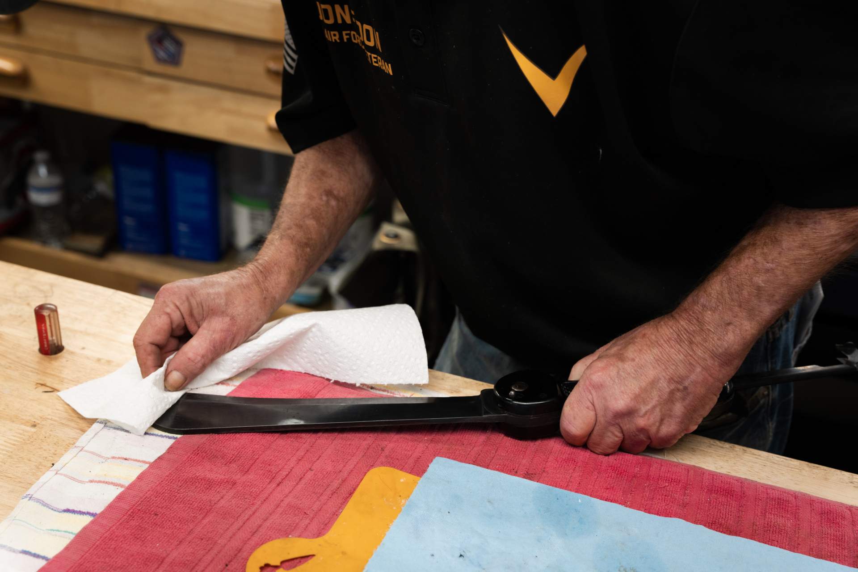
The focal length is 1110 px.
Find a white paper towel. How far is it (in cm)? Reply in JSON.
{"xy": [279, 350], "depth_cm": 92.7}
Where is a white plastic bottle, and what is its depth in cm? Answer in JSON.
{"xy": [46, 200], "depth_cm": 182.9}
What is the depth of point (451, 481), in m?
0.810
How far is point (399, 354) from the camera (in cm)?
92.5
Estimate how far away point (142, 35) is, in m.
1.573
